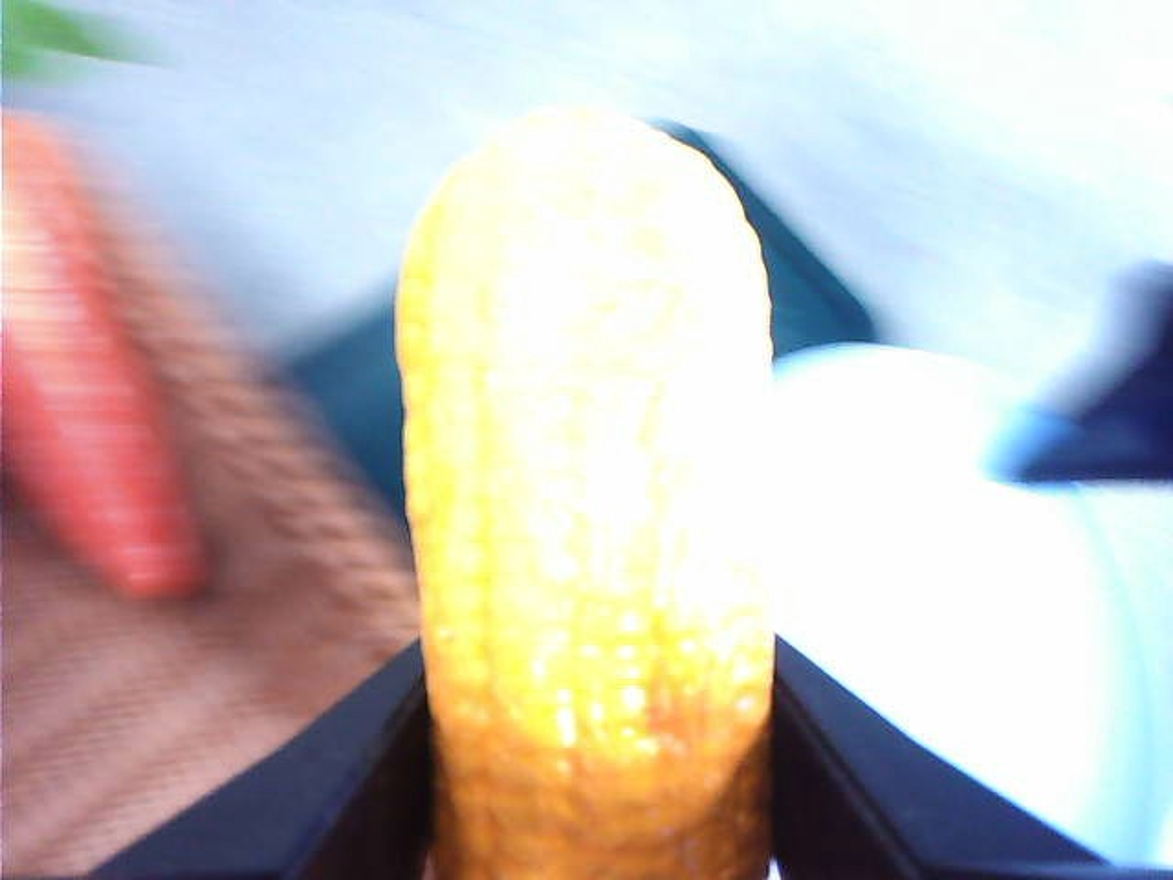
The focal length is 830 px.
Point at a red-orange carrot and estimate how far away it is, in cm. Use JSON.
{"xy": [94, 404], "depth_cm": 23.9}
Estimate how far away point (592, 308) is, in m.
0.084
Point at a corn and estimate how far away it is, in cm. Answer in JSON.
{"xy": [587, 497], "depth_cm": 8.1}
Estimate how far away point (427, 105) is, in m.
0.381
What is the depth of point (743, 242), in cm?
9.5
